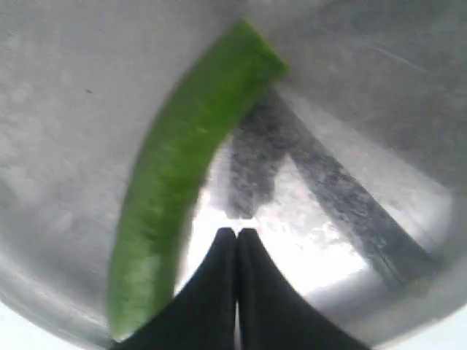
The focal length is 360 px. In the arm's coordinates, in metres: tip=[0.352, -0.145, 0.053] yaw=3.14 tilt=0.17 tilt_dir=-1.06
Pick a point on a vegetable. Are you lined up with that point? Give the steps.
Vegetable: at (232, 74)
Where the gripper would land: (243, 216)
Offset right in the picture ≈ -0.003 m
Offset up in the picture ≈ 0.059 m
Picture right, in the arm's axes = (cos(yaw), sin(yaw)) = (cos(3.14), sin(3.14)) = (-1.000, 0.002)
Picture up, in the arm's axes = (-sin(yaw), cos(yaw)) = (-0.002, -1.000)
Move = offset right × picture right + offset up × picture up = -0.003 × (-1.000, 0.002) + 0.059 × (-0.002, -1.000) = (0.003, -0.059) m
Goal = tip + move = (0.352, -0.145) + (0.003, -0.059) = (0.355, -0.204) m
Distance to move = √(0.003² + (-0.059)²) = 0.059 m
Lined up (within 0.02 m)? 0.059 ≥ 0.02, so no
